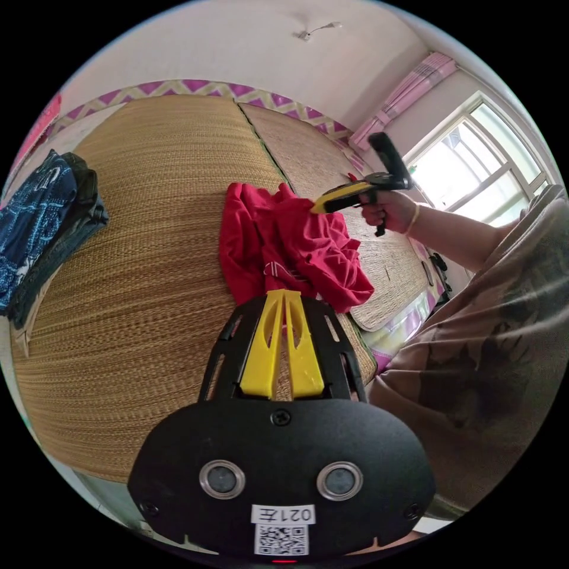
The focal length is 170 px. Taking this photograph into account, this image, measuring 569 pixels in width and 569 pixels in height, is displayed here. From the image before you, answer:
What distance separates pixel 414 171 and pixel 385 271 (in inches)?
66.71

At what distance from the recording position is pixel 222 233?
316 millimetres

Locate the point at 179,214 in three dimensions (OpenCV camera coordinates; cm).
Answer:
(-23.6, -16.5, 29.8)

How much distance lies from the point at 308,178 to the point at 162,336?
0.735 metres

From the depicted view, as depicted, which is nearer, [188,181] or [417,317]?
[188,181]

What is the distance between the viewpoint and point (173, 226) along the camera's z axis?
0.285 meters

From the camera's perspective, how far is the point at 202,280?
280 millimetres

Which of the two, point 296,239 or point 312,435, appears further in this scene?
point 296,239

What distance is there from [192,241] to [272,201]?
22.3cm

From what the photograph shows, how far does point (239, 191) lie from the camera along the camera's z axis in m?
0.354

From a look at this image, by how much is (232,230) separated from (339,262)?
0.235m

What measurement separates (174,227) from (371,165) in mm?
2133

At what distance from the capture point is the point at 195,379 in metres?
0.219

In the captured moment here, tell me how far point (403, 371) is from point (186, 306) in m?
0.486

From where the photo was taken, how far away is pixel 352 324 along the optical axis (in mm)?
411

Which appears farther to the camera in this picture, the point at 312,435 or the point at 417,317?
the point at 417,317

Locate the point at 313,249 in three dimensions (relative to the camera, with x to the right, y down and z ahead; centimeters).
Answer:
(5.4, -8.4, 33.4)

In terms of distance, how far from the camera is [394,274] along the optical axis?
0.649 meters

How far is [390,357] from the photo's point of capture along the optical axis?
0.460m

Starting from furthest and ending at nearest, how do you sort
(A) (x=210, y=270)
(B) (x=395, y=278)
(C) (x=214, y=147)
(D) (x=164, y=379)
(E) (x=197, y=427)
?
(B) (x=395, y=278) → (C) (x=214, y=147) → (A) (x=210, y=270) → (D) (x=164, y=379) → (E) (x=197, y=427)

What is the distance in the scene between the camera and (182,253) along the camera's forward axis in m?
0.278

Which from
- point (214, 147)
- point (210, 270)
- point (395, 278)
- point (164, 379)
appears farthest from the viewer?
point (395, 278)

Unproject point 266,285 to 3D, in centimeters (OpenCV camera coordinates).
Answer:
(-3.8, -1.0, 29.8)
